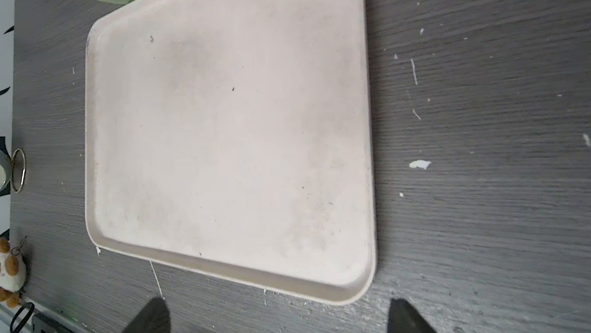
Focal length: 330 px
the tray at pixel (229, 163) ahead of fingertips along the gripper's pointing direction:
8 in
required lateral move for the tray at pixel (229, 163):
left
